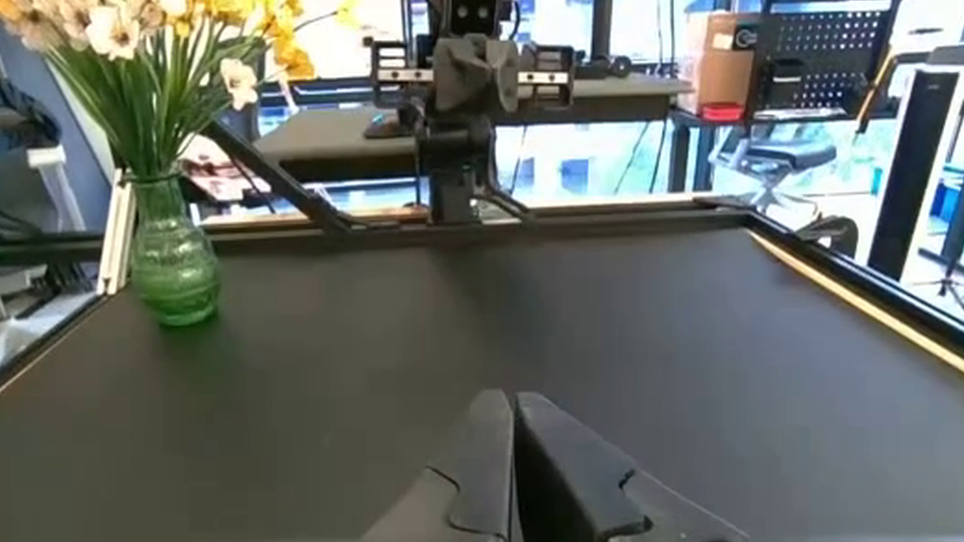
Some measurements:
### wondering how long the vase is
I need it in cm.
13.2 centimeters

